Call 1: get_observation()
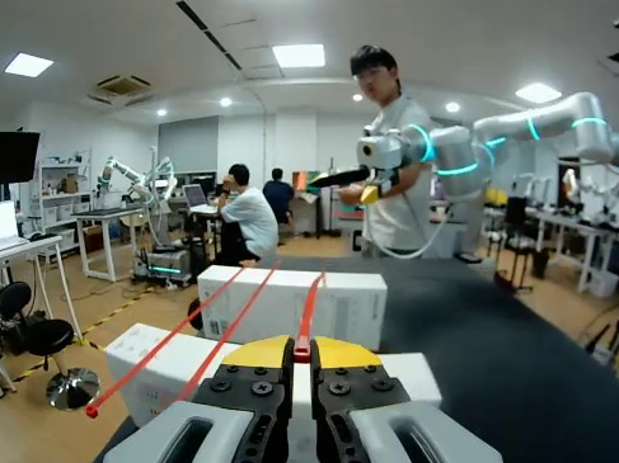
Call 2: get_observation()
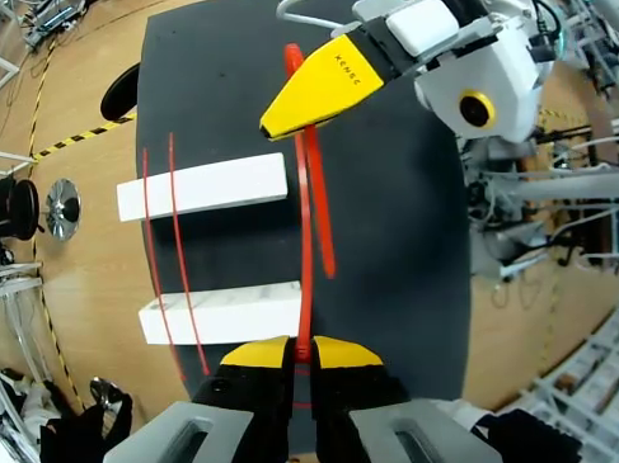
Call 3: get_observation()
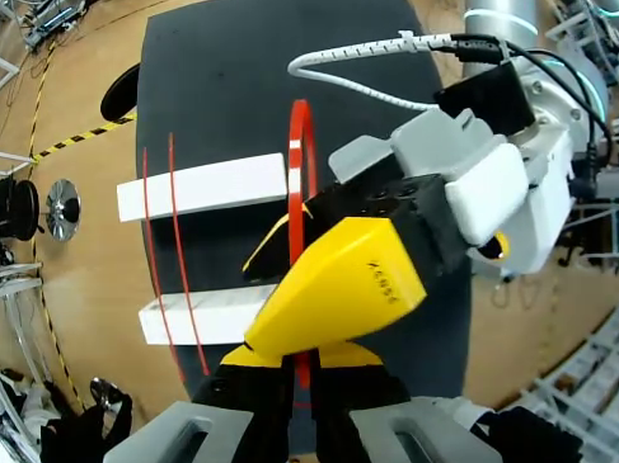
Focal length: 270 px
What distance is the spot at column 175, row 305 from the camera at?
41 centimetres

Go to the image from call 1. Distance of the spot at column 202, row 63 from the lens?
278 centimetres

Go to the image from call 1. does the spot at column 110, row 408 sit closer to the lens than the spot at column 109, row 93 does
Yes

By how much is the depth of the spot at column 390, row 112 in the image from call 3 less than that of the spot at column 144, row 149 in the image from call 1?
444 centimetres

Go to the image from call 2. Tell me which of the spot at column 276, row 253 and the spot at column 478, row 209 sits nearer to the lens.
The spot at column 276, row 253

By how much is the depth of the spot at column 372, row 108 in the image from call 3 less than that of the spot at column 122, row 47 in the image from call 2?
60 centimetres

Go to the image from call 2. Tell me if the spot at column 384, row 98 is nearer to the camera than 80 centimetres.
Yes

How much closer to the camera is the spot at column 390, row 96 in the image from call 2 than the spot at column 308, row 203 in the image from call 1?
437 centimetres

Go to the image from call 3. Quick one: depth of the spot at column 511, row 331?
146 centimetres

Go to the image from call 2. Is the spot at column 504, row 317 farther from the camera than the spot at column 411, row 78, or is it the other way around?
The spot at column 504, row 317

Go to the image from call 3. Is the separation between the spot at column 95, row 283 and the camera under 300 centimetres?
Yes

